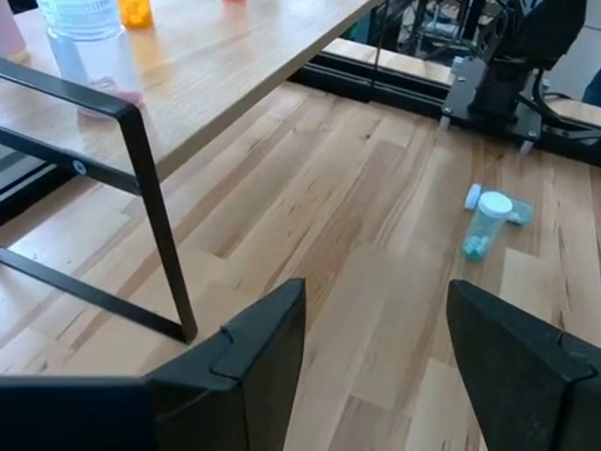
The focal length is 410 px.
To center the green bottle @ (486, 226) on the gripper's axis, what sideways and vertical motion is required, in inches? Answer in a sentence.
You'd move 4.2 inches right and 2.4 inches down.
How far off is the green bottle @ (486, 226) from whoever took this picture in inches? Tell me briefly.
About 13.6 inches.
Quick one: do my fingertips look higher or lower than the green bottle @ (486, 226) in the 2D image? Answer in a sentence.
In the 2D image, the fingertips appear lower than the green bottle @ (486, 226).
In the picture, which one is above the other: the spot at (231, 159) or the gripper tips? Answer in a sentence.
The spot at (231, 159) appears above the gripper tips in the picture.
